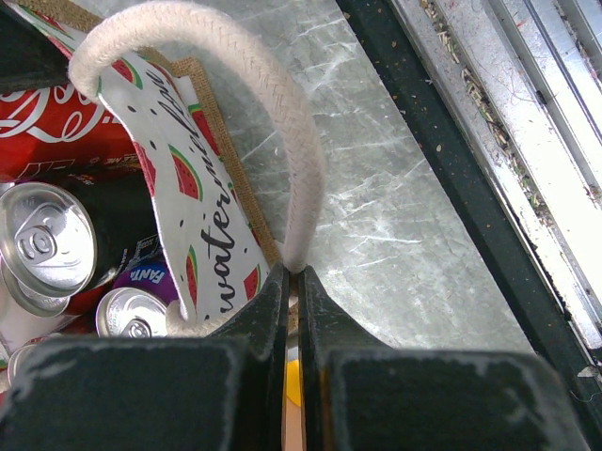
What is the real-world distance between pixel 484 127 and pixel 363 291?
0.141m

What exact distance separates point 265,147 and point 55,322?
18.2 centimetres

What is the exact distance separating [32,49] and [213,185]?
0.311 ft

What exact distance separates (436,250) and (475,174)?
6.0 cm

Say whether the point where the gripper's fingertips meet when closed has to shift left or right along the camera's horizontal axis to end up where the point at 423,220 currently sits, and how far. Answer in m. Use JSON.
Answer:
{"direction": "right", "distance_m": 0.085}

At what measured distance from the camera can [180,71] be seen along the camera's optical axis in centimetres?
27.7

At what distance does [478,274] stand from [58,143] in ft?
0.856

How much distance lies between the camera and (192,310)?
0.155m

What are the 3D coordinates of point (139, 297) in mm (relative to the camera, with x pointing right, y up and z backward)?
(-85, -37, -195)

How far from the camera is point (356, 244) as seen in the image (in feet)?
0.899

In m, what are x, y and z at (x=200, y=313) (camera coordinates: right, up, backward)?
(-0.043, -0.037, -0.158)

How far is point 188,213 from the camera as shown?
166mm

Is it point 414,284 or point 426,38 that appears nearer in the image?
point 426,38

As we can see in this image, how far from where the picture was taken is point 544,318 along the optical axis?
0.846 ft

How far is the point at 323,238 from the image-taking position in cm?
28.0

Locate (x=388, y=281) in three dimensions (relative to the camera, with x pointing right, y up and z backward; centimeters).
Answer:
(6.6, -3.9, -27.3)

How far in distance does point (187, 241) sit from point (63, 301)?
0.347 ft

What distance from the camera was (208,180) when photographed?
0.193 meters

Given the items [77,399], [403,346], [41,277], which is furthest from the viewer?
[403,346]

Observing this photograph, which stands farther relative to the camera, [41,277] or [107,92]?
[41,277]

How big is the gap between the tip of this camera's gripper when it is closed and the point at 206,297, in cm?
4.7

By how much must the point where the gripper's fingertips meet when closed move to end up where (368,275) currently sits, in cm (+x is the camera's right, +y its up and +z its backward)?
(5.0, -1.7, -12.7)

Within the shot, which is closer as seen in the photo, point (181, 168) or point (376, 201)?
point (181, 168)

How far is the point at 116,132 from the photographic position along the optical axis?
19.2 centimetres

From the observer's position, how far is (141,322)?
19.6 centimetres

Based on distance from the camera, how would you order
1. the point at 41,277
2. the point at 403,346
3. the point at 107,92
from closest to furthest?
the point at 107,92 → the point at 41,277 → the point at 403,346

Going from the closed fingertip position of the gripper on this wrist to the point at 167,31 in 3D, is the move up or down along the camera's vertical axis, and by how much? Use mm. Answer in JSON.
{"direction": "up", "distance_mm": 71}
